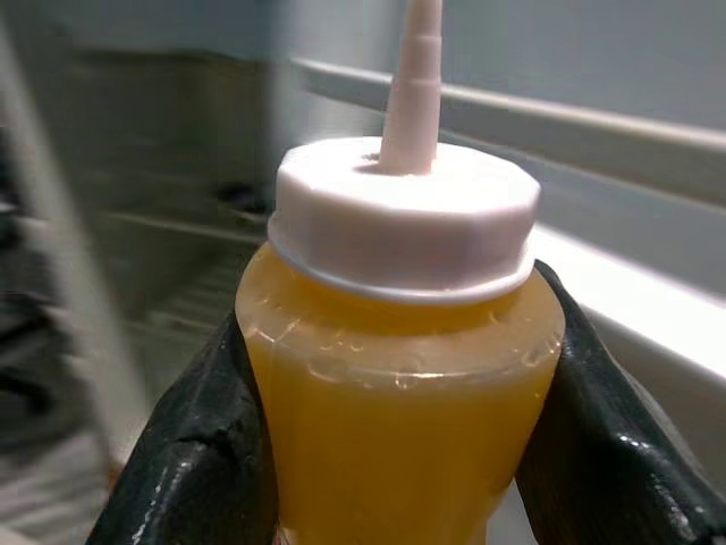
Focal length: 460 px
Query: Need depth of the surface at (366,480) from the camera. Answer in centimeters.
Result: approximately 6.0 cm
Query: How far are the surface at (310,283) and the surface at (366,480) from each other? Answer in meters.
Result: approximately 0.027 m
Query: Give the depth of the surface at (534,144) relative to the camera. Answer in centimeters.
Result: approximately 11.9 cm
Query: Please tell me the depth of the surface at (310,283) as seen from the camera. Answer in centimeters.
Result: approximately 6.2 cm
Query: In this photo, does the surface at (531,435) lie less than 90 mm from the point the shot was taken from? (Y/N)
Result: Y
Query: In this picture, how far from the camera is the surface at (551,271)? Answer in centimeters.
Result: approximately 8.1 cm
